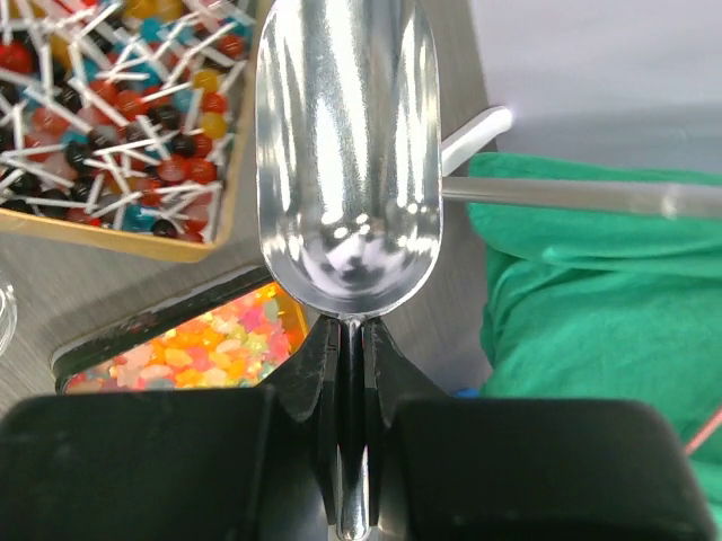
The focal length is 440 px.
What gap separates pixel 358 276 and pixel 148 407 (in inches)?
4.30

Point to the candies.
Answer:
(102, 79)

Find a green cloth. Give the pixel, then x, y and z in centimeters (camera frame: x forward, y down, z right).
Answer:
(587,282), at (38.5, 1.1, 19.7)

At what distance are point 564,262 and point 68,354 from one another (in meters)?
0.392

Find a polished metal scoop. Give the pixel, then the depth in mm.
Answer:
(344, 147), 141 mm

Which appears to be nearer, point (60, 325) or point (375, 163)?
point (375, 163)

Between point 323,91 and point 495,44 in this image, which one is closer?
point 323,91

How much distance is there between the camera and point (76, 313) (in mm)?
301

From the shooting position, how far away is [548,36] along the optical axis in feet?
1.540

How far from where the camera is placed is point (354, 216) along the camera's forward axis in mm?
144

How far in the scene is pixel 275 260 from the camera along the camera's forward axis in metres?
0.140

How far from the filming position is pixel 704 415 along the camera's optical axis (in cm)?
30.5

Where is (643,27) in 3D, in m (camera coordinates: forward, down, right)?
(0.407, -0.226, 0.261)

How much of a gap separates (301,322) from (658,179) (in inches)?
12.60

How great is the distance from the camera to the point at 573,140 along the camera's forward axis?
51.0 centimetres

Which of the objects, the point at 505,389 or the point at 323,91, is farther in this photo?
the point at 505,389

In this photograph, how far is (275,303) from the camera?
38.8cm

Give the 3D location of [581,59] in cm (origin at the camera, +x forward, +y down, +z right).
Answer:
(45.8, -22.1, 22.9)

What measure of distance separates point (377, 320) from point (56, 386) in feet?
0.768

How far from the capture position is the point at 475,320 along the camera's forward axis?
616 mm
